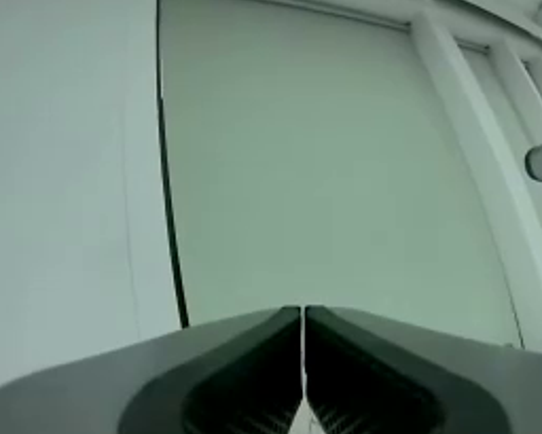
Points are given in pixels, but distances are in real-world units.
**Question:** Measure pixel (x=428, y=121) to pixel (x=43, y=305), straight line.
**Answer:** The distance is about 5.8 feet.

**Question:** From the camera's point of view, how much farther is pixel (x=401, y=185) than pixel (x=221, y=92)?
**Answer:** The gap is 0.6 feet.

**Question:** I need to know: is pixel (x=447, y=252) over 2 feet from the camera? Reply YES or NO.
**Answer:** YES

